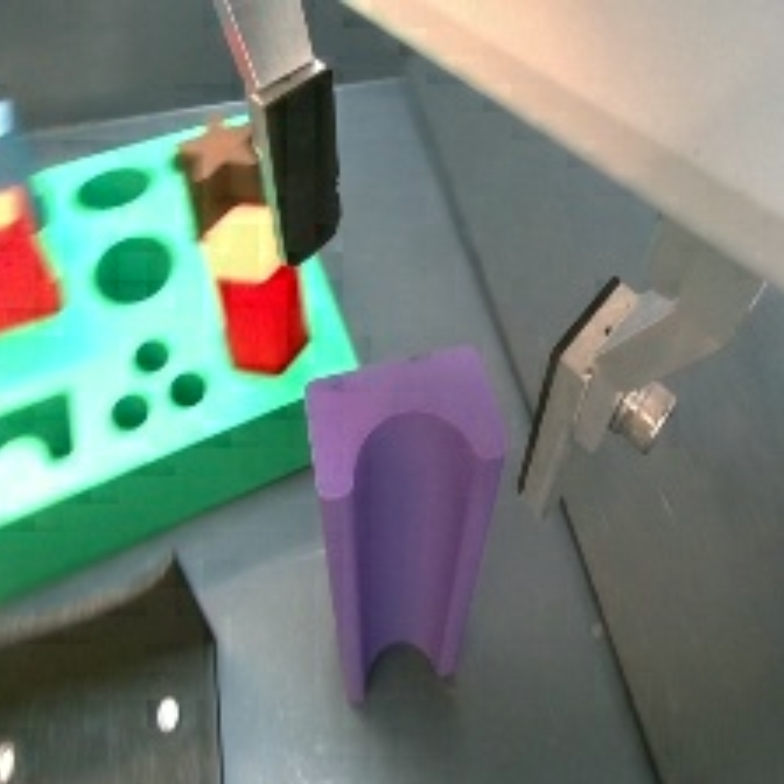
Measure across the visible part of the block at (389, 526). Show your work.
Real size ~ 5.5 cm
Edge pixels: (326, 535), (489, 513)
Size in the image = sqrt((489 - 326)**2 + (535 - 513)**2) = 164 px
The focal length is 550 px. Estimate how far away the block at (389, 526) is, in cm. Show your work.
Distance = focal length * real size / size in the image = 550 * 5.5 / 164 = 18.4 cm
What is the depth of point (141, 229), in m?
0.367
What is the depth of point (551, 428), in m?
0.122
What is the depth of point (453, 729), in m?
0.274
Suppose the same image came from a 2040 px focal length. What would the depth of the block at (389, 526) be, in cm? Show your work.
Distance = focal length * real size / size in the image = 2040 * 5.5 / 164 = 68.4 cm
